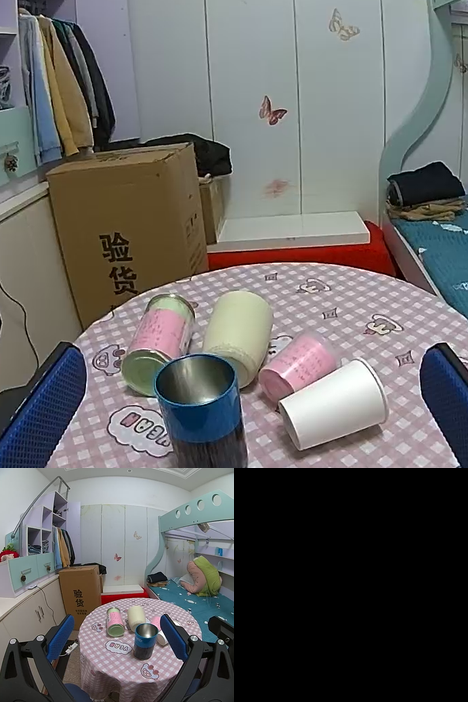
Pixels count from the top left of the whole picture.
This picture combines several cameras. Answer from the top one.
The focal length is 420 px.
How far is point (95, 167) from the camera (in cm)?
123.4
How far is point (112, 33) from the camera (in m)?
1.683
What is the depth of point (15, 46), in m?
1.233
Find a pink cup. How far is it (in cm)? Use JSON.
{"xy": [299, 364], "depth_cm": 40.8}
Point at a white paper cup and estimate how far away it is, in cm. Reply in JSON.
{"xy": [332, 413], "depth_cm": 34.5}
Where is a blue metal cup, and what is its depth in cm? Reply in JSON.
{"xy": [202, 422], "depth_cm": 29.2}
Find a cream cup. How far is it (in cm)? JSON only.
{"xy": [238, 334], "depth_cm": 44.9}
